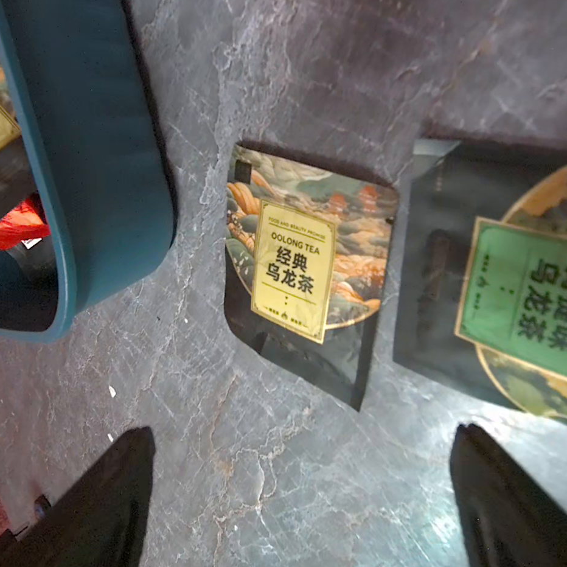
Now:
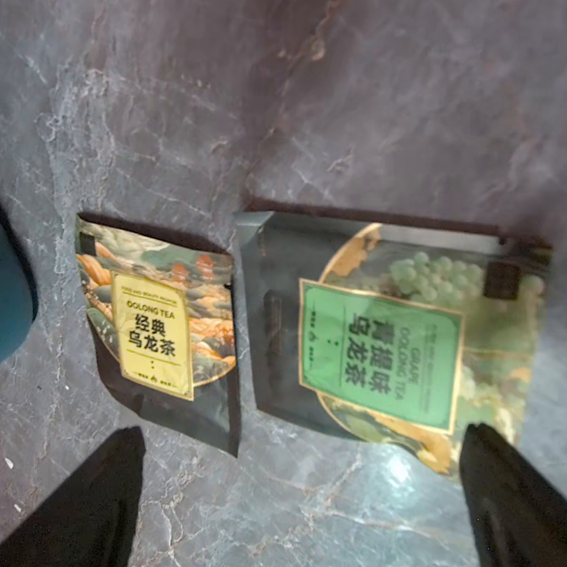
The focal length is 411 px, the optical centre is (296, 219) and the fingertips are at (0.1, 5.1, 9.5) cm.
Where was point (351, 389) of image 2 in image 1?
[524, 343]
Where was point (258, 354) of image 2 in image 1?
[408, 299]
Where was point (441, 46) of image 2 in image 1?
out of view
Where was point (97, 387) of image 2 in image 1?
[218, 322]
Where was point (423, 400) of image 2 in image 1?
out of view
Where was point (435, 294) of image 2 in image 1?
out of view
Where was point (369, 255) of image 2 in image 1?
out of view
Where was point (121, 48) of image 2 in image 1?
out of view
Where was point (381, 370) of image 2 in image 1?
out of view
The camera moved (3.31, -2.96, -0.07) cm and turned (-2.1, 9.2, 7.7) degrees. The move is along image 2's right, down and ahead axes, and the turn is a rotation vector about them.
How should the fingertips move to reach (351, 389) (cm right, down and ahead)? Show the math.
In image 1: (524, 343)
Lens distortion: small
With the camera's turn undone = (524, 343) rotated by (2.1, -9.2, -7.7) degrees = (455, 294)
Shift in x = 455 - 351 = 104 px
Pixels from centre = 455 - 296 = 159 px
Depth = (focal length · move right - pixels from centre · move ahead) / shift = (411 · 3.31 - 159 · (-0.07)) / 104 = (1360.41 - (-11.13)) / 104 = 1371.54 / 104 = 13.2 cm
Right of the camera ≈ 1.8 cm
Down from the camera ≈ 5.1 cm
Offset = (right, down, depth) - fingertips = (1.8, 5.1, 13.2) - (0.1, 5.1, 9.5) = (1.7, 0.0, 3.7) cm
Would closing now pinch that exact spot? no
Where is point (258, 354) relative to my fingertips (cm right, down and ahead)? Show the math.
In image 1: (408, 299)
Lens distortion: small
With the camera's turn undone = (408, 299) rotated by (2.1, -9.2, -7.7) degrees = (348, 270)
Shift in x = 348 - 258 = 90 px
Pixels from centre = 348 - 296 = 52 px
Depth = (focal length · move right - pixels from centre · move ahead) / shift = (411 · 3.31 - 52 · (-0.07)) / 90 = (1360.41 - (-3.64)) / 90 = 1364.05 / 90 = 15.2 cm
Right of the camera ≈ -1.4 cm
Down from the camera ≈ 4.6 cm
Offset = (right, down, depth) - fingertips = (-1.4, 4.6, 15.2) - (0.1, 5.1, 9.5) = (-1.5, -0.5, 5.7) cm
Would closing now pinch that exact spot? no
